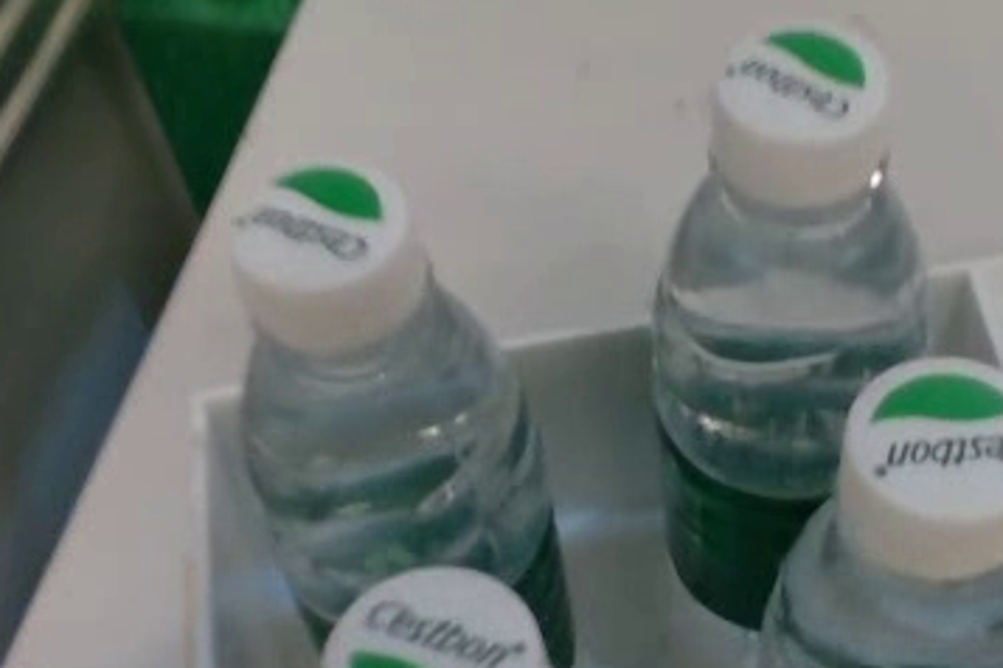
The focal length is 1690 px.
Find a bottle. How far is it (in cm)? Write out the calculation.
Position in the image: (389, 439)
Endpoints: (245, 452), (525, 403)
Size in pixels = √((525 - 245)² + (452 - 403)²) = 284 px
True size ≈ 5.4 cm
Distance = focal length · true size / size in pixels = 1690 · 5.4 / 284 = 32.1 cm
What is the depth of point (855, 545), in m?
0.269
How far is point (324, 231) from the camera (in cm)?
28.6
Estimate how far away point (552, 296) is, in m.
0.529
